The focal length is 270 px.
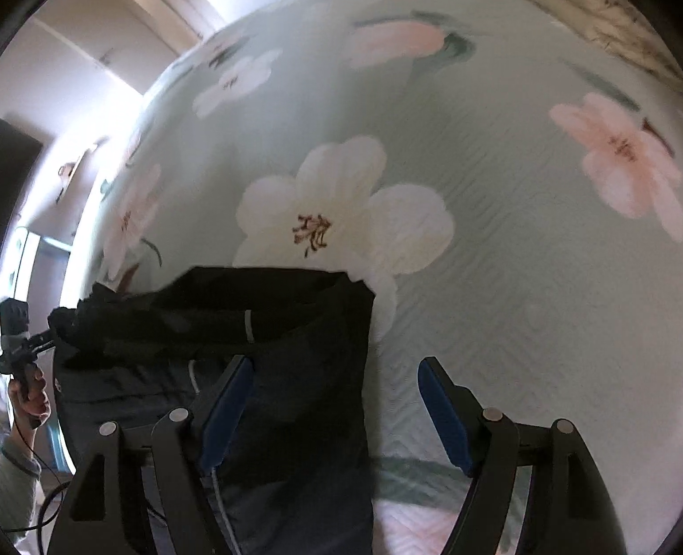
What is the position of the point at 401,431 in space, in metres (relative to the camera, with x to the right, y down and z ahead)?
(0.046, 0.115, 0.181)

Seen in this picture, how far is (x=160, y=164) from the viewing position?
1.382 ft

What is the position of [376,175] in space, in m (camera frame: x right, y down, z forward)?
(0.034, -0.097, 0.251)

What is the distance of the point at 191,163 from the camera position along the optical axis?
37.1cm

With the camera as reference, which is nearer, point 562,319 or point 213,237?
point 562,319

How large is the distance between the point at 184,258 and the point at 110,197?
47.8 centimetres

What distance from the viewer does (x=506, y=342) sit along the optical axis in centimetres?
17.5

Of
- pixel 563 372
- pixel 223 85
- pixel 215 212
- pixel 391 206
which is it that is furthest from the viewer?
pixel 223 85

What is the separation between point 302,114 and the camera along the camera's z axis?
1.036 feet

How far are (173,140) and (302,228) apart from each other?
41.9 cm

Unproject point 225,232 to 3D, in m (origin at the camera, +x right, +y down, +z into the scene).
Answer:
(-0.131, -0.052, 0.293)

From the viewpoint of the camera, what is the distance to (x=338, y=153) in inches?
10.76

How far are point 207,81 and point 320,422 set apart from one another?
0.745 meters

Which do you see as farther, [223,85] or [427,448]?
[223,85]

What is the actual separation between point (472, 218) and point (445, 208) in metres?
0.025

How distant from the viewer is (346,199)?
0.252 meters

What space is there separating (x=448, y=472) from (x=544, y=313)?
0.466ft

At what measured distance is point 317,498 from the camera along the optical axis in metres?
0.153

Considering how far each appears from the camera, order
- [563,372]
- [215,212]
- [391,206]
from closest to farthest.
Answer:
[563,372] → [391,206] → [215,212]

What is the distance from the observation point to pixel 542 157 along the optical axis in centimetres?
20.2

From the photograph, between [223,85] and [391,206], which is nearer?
[391,206]

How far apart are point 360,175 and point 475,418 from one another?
23.4 cm

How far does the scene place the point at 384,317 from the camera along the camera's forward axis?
8.26 inches
